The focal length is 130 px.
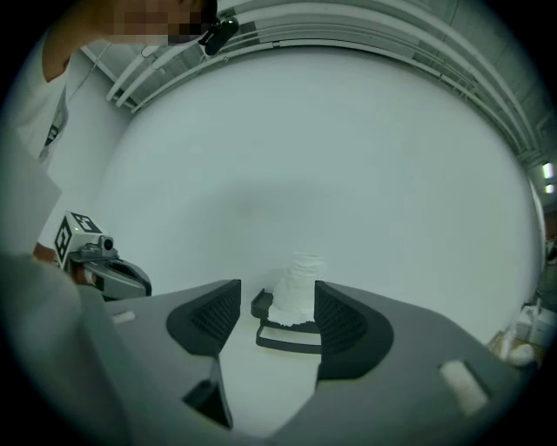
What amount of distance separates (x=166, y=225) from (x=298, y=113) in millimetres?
616

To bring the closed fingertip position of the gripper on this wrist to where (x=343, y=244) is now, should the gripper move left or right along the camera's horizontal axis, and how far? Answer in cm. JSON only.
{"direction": "right", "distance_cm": 15.4}

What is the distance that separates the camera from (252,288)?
0.30 metres

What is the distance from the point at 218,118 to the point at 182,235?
50.5cm

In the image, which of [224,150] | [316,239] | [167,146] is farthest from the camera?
[167,146]

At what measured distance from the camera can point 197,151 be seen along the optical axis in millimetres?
436

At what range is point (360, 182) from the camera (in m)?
0.30

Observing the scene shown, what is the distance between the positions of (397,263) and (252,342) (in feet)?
1.36

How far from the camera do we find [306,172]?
13.20 inches

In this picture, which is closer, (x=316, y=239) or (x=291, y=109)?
(x=316, y=239)

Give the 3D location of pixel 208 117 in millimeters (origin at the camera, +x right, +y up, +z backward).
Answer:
(-334, 488, -481)

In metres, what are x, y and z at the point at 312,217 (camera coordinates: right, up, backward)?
(0.080, 0.008, -0.308)

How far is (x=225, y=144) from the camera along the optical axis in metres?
0.41

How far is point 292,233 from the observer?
308mm

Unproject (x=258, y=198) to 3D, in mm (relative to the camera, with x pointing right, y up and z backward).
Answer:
(-57, 60, -344)

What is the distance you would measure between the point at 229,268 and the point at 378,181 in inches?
17.93

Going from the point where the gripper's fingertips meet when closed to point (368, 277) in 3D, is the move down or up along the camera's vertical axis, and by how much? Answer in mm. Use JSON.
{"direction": "down", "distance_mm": 78}

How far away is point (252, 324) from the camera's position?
0.911 feet

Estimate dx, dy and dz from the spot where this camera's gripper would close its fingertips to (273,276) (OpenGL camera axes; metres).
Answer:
(-0.006, -0.078, -0.188)

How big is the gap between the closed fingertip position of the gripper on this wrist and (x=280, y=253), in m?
0.20

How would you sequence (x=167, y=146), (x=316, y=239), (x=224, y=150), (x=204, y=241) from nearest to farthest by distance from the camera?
(x=316, y=239)
(x=204, y=241)
(x=224, y=150)
(x=167, y=146)

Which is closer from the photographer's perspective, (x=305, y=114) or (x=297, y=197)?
(x=297, y=197)

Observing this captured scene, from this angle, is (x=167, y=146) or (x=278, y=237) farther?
(x=167, y=146)

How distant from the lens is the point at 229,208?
353mm

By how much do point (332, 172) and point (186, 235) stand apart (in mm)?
465

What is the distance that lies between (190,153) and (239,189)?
1.048 feet

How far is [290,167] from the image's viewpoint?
34.7 cm
